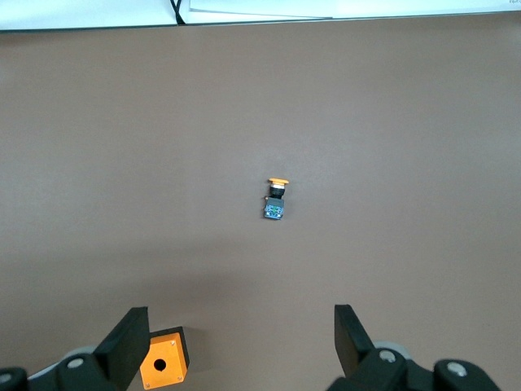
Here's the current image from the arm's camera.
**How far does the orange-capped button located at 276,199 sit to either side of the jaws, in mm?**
Right by 42 millimetres.

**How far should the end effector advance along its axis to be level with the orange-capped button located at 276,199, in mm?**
Approximately 442 millimetres.

